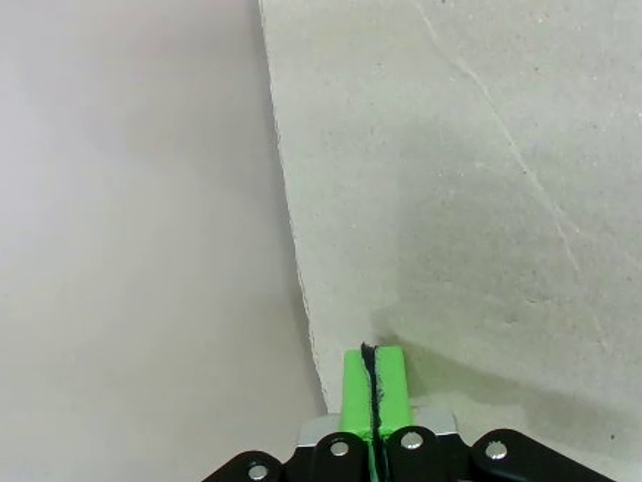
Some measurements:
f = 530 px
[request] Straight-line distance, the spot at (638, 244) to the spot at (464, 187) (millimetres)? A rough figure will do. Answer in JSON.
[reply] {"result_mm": 52}
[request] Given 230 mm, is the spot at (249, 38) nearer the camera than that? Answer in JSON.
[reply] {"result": true}
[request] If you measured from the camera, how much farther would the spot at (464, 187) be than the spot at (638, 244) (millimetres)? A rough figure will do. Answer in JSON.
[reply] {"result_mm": 20}
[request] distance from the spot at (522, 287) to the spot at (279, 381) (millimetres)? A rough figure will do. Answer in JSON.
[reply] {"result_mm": 117}
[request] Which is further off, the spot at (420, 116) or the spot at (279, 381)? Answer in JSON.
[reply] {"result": "spot at (279, 381)"}
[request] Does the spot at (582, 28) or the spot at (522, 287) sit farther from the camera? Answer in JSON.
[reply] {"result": "spot at (522, 287)"}
